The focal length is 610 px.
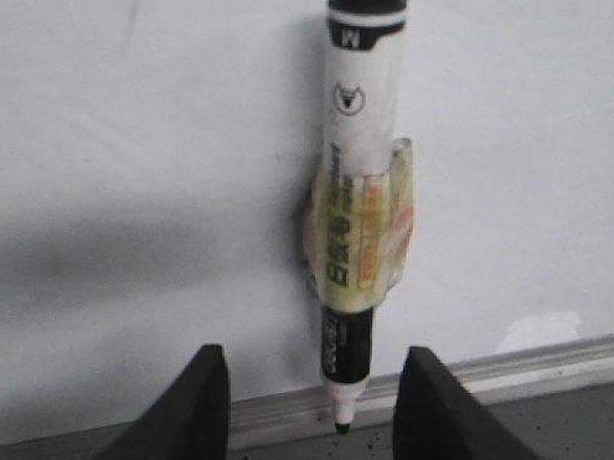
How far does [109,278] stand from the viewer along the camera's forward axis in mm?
172

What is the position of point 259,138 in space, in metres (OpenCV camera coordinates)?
(-0.012, -0.023, 0.153)

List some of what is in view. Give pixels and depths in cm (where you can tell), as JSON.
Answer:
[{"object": "whiteboard", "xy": [89, 166], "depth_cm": 15.3}, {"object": "clear holder", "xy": [366, 234]}, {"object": "black-capped marker", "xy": [356, 191], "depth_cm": 13.5}]

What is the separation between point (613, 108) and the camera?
15.8 centimetres

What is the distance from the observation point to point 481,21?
0.142 m

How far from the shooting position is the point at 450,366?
203 millimetres

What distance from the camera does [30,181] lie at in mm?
154

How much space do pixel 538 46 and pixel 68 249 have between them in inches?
5.16

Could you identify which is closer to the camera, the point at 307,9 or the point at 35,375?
the point at 307,9

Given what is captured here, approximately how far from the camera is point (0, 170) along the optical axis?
0.152 metres

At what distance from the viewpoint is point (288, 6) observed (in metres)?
0.136

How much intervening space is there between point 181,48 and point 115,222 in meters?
0.051

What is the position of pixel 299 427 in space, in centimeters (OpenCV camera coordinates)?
(-0.2, 6.6, 20.6)

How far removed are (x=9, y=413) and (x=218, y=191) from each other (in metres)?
0.104

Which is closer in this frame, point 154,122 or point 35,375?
point 154,122

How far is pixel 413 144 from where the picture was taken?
15.8 cm

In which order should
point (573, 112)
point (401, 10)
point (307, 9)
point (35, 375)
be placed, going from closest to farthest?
1. point (401, 10)
2. point (307, 9)
3. point (573, 112)
4. point (35, 375)
